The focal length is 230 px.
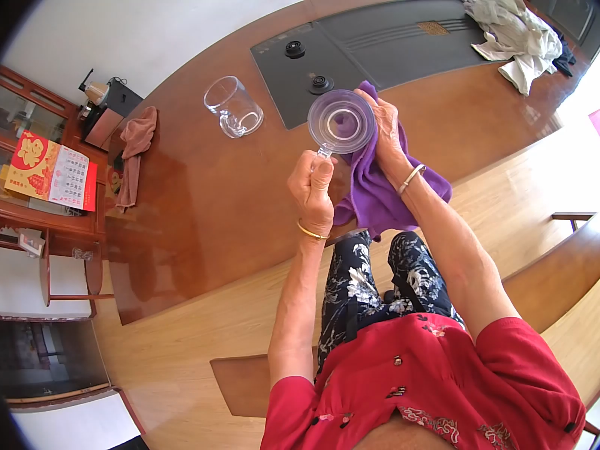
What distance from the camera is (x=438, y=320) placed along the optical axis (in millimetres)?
336

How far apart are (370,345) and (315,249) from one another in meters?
0.189

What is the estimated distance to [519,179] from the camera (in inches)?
30.04

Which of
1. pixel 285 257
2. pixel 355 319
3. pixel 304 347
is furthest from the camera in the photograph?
pixel 355 319

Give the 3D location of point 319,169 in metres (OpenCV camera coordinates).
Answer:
(0.023, -0.066, 0.272)

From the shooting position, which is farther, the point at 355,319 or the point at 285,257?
the point at 355,319

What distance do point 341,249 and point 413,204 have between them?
0.333 m

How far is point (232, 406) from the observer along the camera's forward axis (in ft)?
2.007

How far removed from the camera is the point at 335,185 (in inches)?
17.63

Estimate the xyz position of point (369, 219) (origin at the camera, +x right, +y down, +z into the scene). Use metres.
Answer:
(0.102, -0.008, 0.333)

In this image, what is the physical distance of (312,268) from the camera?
0.337 metres

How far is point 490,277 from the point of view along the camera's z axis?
20.6 cm

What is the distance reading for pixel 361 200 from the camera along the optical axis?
331 mm

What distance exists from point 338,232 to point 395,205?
108 mm

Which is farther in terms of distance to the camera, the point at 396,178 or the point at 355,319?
the point at 355,319

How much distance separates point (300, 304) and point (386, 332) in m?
0.160

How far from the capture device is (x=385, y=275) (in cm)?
92.1

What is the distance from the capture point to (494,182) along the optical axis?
837 mm

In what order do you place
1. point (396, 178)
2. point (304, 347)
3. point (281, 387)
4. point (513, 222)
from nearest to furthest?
point (281, 387) < point (396, 178) < point (304, 347) < point (513, 222)

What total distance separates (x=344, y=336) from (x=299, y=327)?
16.9cm

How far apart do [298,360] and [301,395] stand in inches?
2.52

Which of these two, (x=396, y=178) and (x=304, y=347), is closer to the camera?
(x=396, y=178)

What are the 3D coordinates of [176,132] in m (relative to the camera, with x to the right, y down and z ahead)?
(-0.362, -0.267, 0.570)
